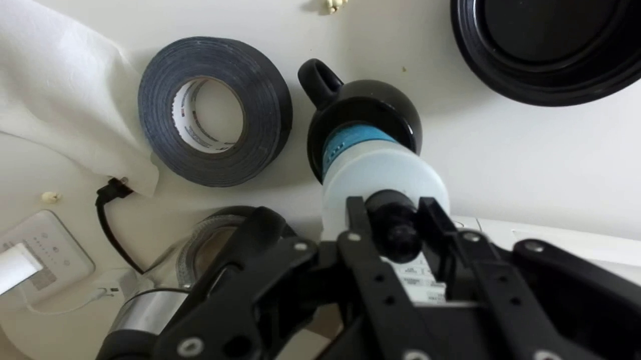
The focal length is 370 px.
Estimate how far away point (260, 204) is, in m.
0.45
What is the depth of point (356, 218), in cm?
14.3
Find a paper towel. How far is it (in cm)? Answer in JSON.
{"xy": [70, 80], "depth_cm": 40.6}
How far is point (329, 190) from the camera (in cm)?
18.4
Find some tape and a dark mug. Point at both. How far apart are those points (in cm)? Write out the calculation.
Tape: at (214, 161), depth: about 38.9 cm
Dark mug: at (361, 101), depth: about 28.6 cm
Difference in the image plane: about 15.1 cm
Depth difference = 38.9 - 28.6 = 10.3 cm
Straight-line distance = sqrt(difference in the image plane^2 + depth difference^2) = sqrt(15.1^2 + 10.3^2) = 18.3 cm
